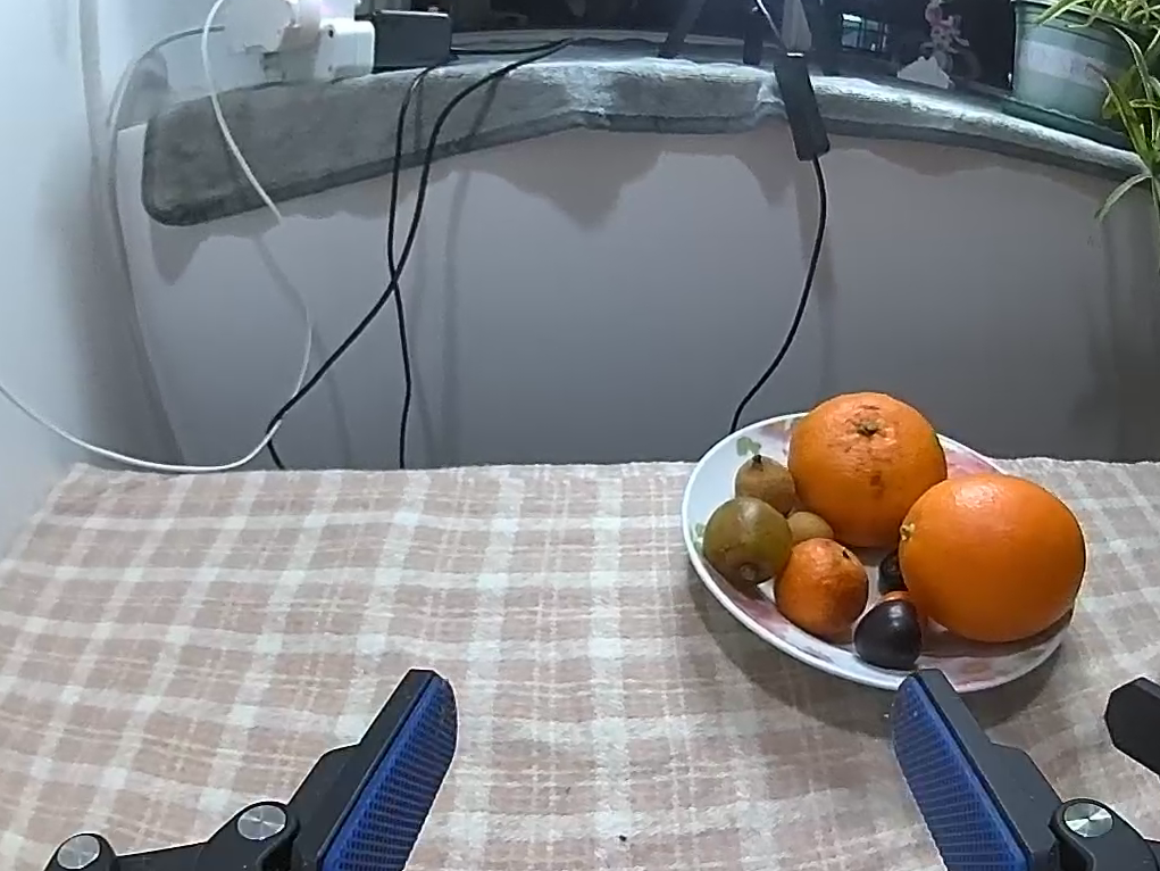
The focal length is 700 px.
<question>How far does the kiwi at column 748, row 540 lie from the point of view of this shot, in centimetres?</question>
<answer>25.6 cm</answer>
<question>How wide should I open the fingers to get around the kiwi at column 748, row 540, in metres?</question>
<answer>0.033 m</answer>
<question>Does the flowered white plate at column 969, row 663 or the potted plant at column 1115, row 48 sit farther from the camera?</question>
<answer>The potted plant</answer>
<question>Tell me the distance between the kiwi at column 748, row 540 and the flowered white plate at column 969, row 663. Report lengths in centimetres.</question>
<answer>9.8 cm</answer>
